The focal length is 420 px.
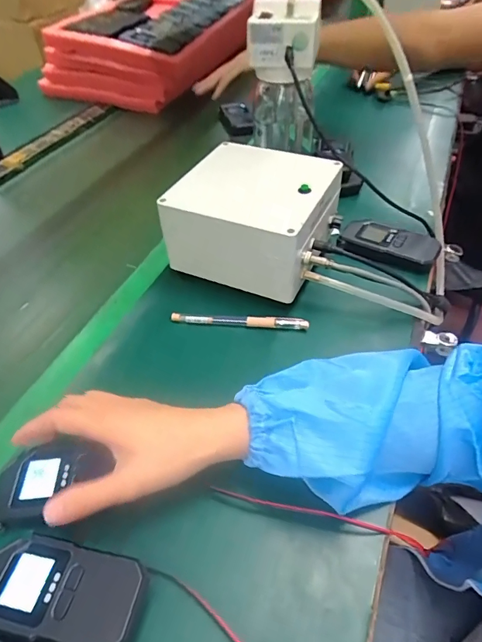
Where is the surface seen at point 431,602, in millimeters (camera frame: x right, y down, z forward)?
(197, 290, 433)

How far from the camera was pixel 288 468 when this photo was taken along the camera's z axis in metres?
0.291

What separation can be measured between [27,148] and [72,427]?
0.657 metres

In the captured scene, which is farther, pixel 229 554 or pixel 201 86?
pixel 201 86

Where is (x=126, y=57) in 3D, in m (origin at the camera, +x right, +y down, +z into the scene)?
(-0.225, -0.517, 0.824)

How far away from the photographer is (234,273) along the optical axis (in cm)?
45.5

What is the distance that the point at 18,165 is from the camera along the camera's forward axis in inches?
28.93

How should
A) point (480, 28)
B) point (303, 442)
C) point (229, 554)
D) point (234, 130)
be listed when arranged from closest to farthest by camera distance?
1. point (303, 442)
2. point (229, 554)
3. point (480, 28)
4. point (234, 130)

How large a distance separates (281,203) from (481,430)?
284 mm

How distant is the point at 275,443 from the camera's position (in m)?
0.299

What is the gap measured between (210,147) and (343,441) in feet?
2.393

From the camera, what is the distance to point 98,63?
0.856m

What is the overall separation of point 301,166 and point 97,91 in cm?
66.5

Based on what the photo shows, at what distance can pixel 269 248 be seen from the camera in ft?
1.362

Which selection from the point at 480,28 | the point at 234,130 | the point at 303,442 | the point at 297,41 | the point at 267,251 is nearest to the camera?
the point at 303,442

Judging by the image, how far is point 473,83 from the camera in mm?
1021

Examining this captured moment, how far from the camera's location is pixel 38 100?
2.996ft

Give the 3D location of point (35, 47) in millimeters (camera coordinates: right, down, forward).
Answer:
(-532, -711, 1092)

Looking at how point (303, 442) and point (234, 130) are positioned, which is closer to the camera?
point (303, 442)

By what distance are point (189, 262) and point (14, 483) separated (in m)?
0.270

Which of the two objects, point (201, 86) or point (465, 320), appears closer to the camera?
point (201, 86)

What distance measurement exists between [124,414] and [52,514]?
8.1 centimetres

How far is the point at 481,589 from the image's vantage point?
1.060ft
